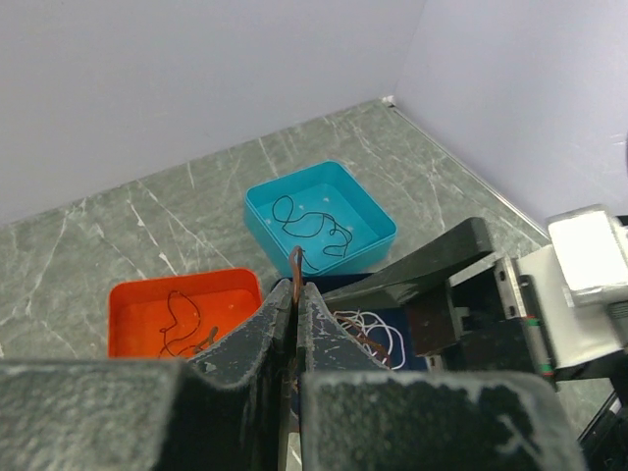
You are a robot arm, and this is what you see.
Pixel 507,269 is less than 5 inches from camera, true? No
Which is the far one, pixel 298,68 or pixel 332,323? Pixel 298,68
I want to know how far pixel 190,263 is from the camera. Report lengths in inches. 24.7 inches
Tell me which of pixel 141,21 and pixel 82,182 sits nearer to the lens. Pixel 141,21
